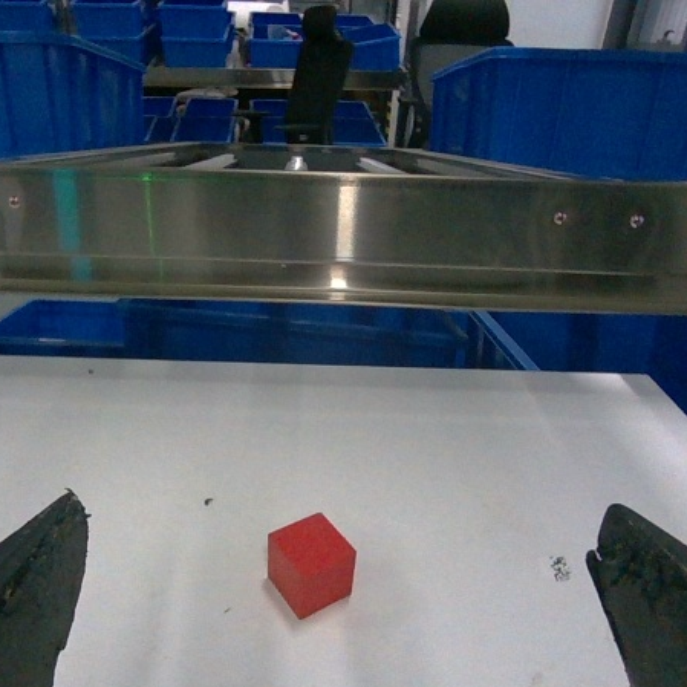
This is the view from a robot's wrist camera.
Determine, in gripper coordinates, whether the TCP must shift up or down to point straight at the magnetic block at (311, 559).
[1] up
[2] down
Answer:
[2] down
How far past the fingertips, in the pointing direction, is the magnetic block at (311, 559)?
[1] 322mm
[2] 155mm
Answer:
[2] 155mm
